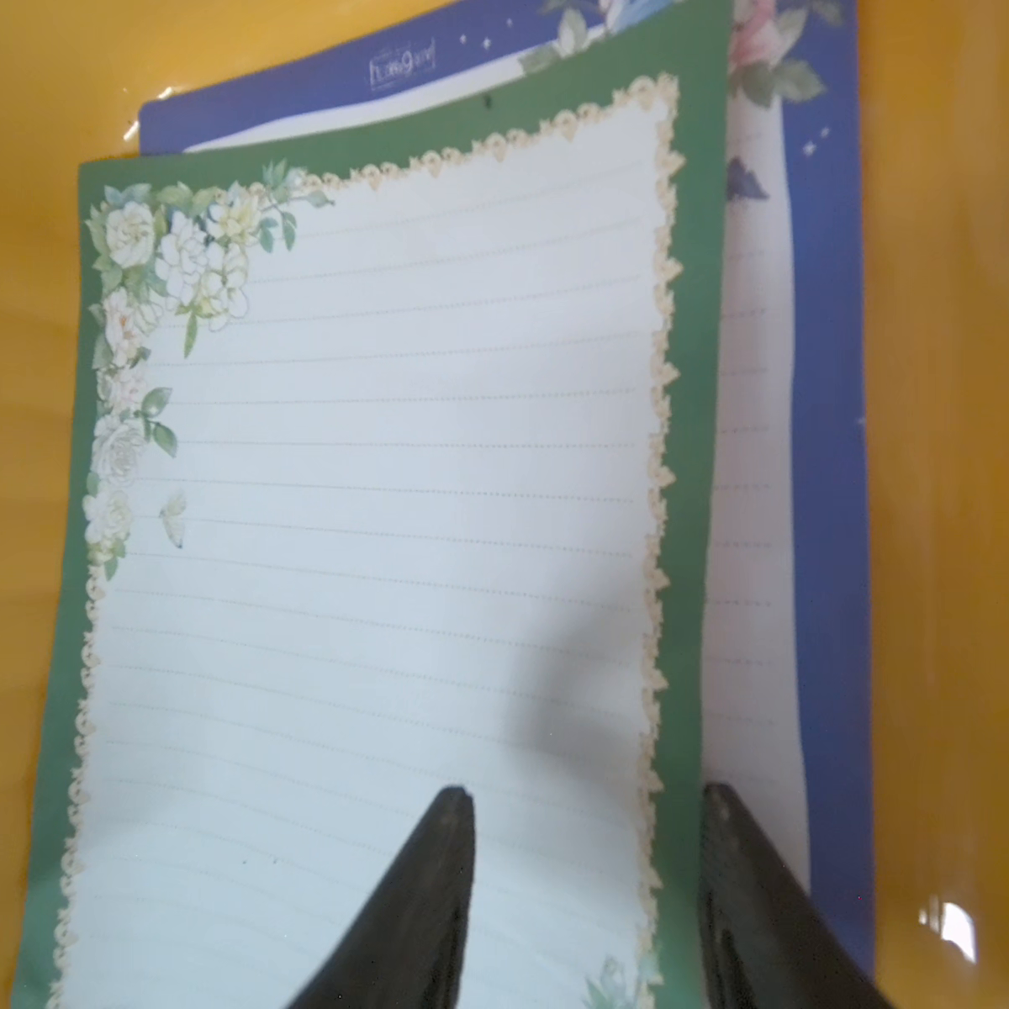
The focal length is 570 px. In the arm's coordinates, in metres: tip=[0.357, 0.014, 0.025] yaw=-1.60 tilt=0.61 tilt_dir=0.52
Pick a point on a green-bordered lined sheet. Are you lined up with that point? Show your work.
Green-bordered lined sheet: pixel (368, 480)
Spot straight below the gripper: (584, 804)
Offset right in the image ≈ -0.049 m
Offset up in the image ≈ 0.056 m
Image right, in the arm's axes = (cos(yaw), sin(yaw)) = (cos(-1.60), sin(-1.60)) = (-0.029, -1.000)
Image up, in the arm's axes = (-sin(yaw), cos(yaw)) = (1.000, -0.029)
Move = offset right × image right + offset up × image up = -0.049 × (-0.029, -1.000) + 0.056 × (1.000, -0.029) = (0.057, 0.047) m
Goal = tip + move = (0.357, 0.014) + (0.057, 0.047) = (0.414, 0.061) m
Length of the move = √(0.057² + 0.047²) = 0.074 m
Lined up (within 0.02 m)? 0.074 ≥ 0.02, so no
